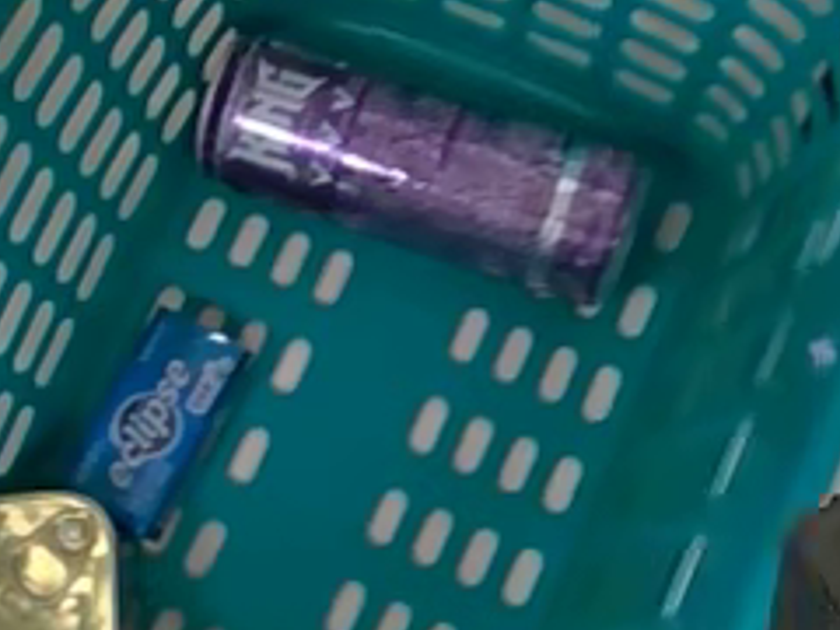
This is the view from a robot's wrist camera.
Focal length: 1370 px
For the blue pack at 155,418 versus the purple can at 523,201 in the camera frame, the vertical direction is down.
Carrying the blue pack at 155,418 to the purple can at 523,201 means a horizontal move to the right in the frame.
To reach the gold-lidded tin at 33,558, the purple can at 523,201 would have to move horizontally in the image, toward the left.
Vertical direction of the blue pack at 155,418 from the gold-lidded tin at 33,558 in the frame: up
